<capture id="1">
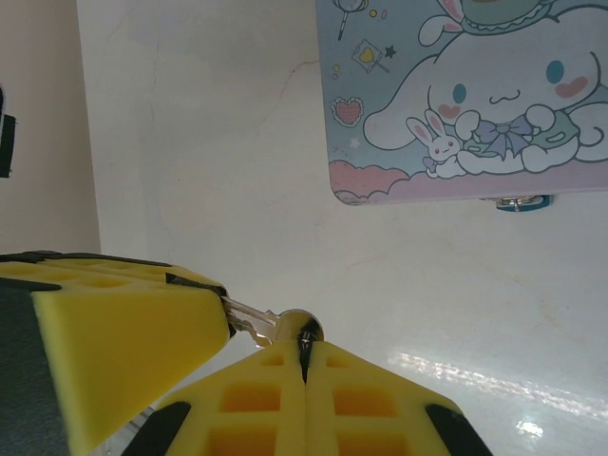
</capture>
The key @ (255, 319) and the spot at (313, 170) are 213 mm apart.
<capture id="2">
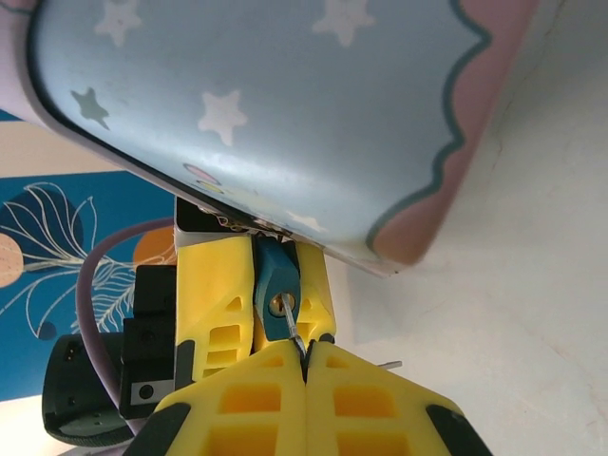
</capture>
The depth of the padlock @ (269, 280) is 108 mm.
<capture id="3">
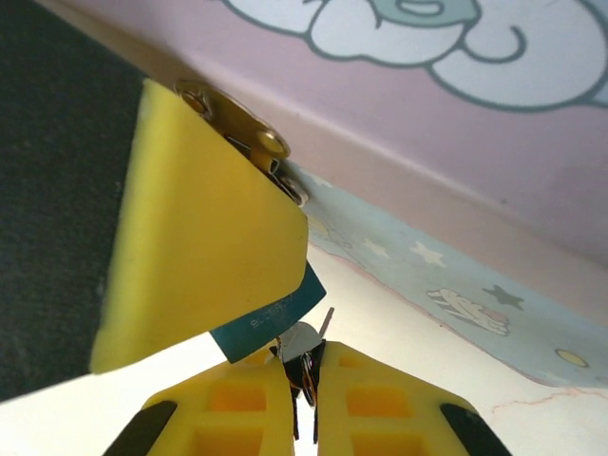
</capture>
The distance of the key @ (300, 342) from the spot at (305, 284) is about 15 mm.
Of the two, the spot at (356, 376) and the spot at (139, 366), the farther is the spot at (139, 366).
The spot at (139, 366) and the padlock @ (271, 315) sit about 138 mm from each other.
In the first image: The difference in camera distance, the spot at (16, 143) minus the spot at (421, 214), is 303 mm.
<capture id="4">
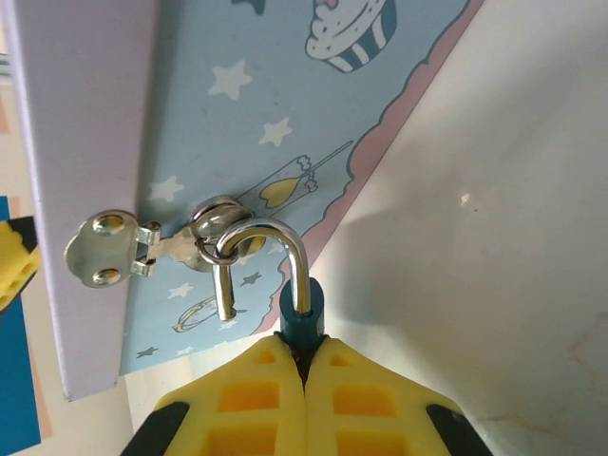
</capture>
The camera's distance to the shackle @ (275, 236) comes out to 82 mm.
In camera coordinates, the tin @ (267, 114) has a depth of 70 mm.
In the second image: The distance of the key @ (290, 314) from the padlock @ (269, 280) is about 14 mm.
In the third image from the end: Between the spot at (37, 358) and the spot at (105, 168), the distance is 379 mm.
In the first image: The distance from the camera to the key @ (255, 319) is 109 mm.
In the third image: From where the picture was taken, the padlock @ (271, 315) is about 73 mm away.
